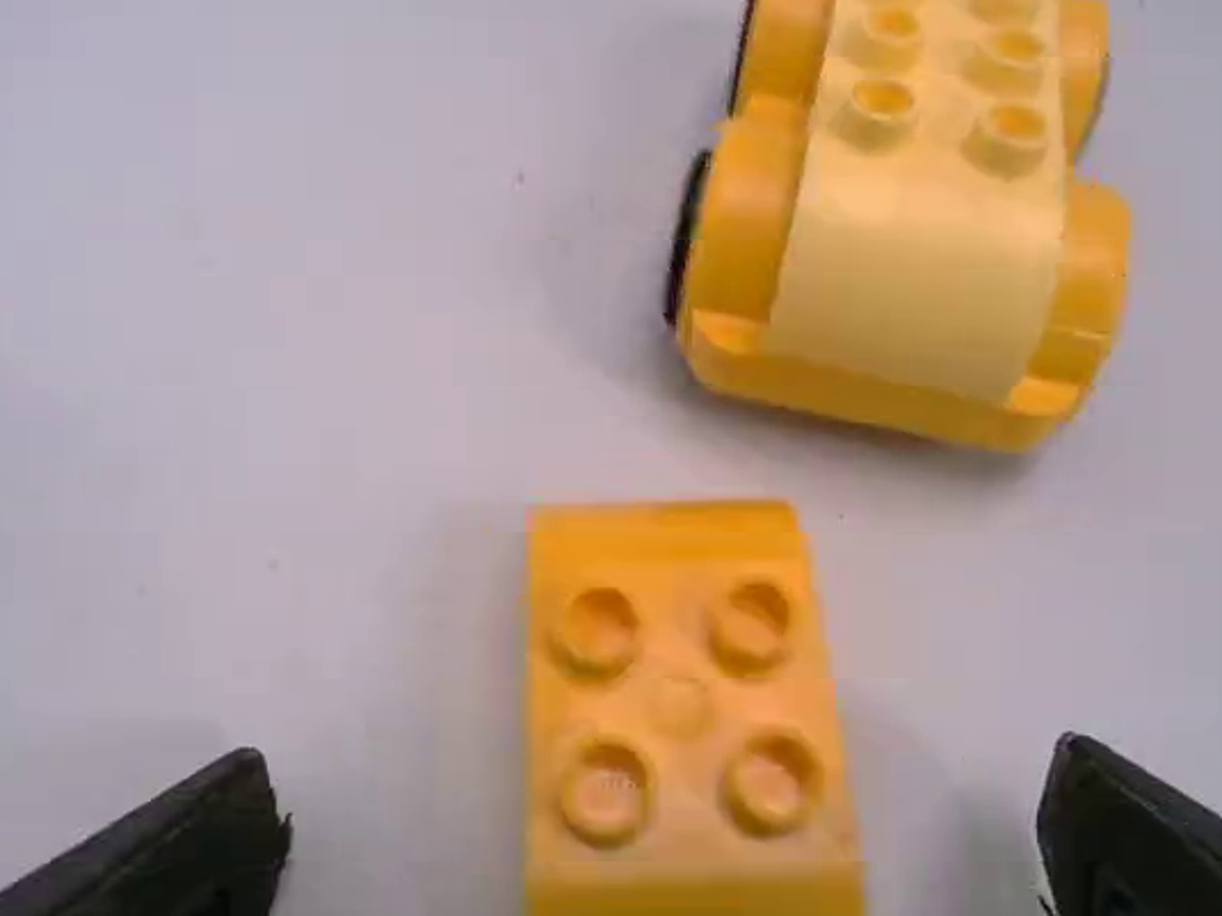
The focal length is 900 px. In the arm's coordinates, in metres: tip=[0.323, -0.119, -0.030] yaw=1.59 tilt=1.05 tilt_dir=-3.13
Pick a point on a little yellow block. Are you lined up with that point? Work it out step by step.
Little yellow block: at (693, 759)
Where the gripper would land if lowered vertically: (659, 791)
Gap right in the picture ≈ 0.003 m
Gap up in the picture ≈ 0.000 m
Picture right, in the arm's axes = (cos(yaw), sin(yaw)) = (cos(1.59), sin(1.59)) = (-0.019, 1.000)
Picture up, in the arm's axes = (-sin(yaw), cos(yaw)) = (-1.000, -0.019)
Move = gap right · picture right + gap up · picture up = 0.003 · (-0.019, 1.000) + 0.000 · (-1.000, -0.019) = (0.000, 0.003) m
New position = tip + move = (0.323, -0.119) + (0.000, 0.003) = (0.323, -0.116) m
Distance to move = √(0.000² + 0.003²) = 0.003 m
Lined up (within 0.02 m)? 0.003 < 0.02, so yes
